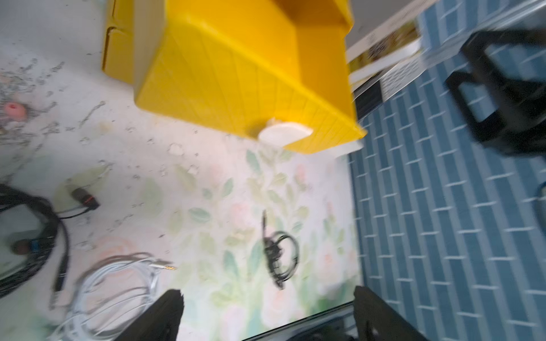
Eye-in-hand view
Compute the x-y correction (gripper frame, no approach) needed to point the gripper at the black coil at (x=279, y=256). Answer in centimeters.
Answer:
2.4cm right, 19.7cm down.
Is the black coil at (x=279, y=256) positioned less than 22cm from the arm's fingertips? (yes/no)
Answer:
No.
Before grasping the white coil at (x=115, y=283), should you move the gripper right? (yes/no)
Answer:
No.
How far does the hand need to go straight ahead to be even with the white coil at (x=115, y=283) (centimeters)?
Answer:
7.1cm.
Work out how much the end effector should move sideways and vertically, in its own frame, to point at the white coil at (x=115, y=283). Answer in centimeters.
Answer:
15.8cm left, 8.9cm down.
